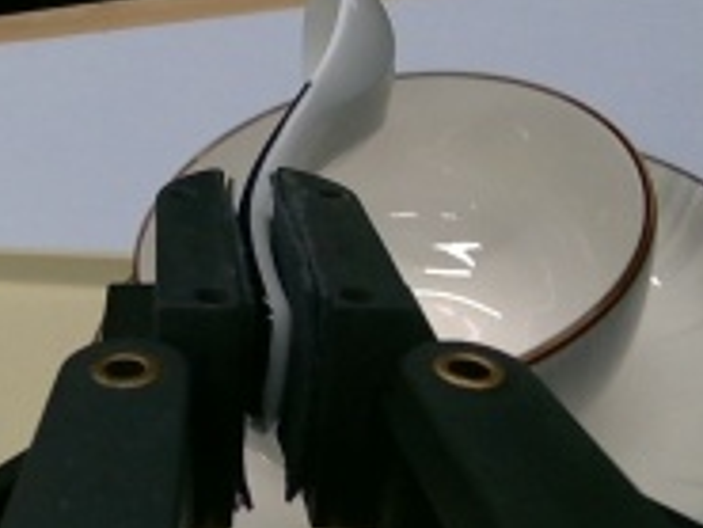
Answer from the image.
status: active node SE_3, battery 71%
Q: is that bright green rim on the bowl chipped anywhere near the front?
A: The rim is brown, not green; no chips obvious
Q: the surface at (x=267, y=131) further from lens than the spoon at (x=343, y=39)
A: Yes
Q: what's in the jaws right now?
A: A white spoon
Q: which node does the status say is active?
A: SE_3
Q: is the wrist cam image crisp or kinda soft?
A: Kinda soft, low detail
